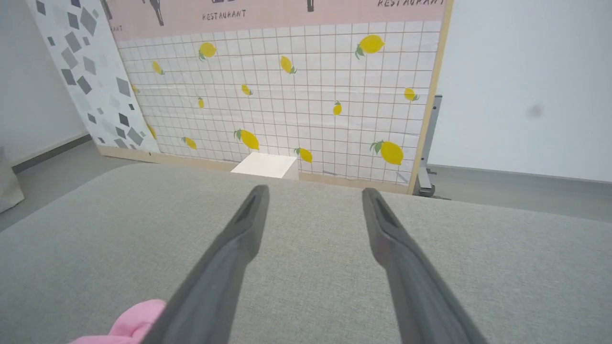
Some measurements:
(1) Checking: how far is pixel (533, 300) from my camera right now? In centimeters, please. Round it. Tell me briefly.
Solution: In camera coordinates, pixel (533, 300) has a depth of 22 cm.
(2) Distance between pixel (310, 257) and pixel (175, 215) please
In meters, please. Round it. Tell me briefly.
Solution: From pixel (310, 257) to pixel (175, 215) it is 0.22 m.
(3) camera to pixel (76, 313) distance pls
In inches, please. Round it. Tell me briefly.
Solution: Looking through the camera, pixel (76, 313) is about 9 in away.
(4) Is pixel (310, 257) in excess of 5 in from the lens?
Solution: Yes.
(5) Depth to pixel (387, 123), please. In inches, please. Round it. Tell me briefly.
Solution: Looking through the camera, pixel (387, 123) is about 29 in away.
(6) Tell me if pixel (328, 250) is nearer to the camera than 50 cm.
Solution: Yes.
